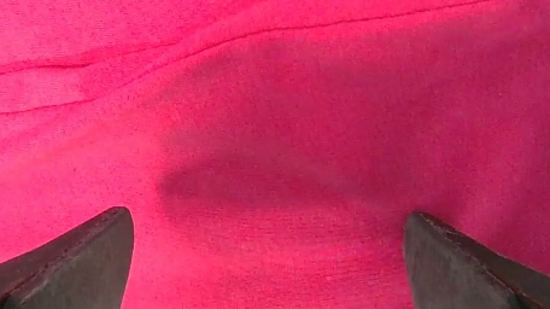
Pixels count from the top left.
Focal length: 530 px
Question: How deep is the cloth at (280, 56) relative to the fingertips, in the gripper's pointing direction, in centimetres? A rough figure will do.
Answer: Looks like 2 cm.

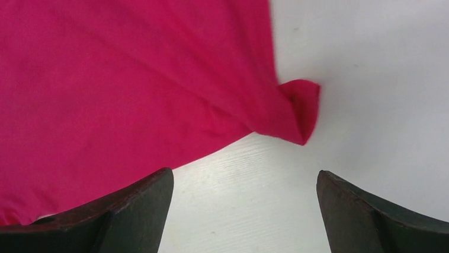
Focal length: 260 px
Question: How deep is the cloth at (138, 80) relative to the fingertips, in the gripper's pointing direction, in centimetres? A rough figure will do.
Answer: Looks like 13 cm.

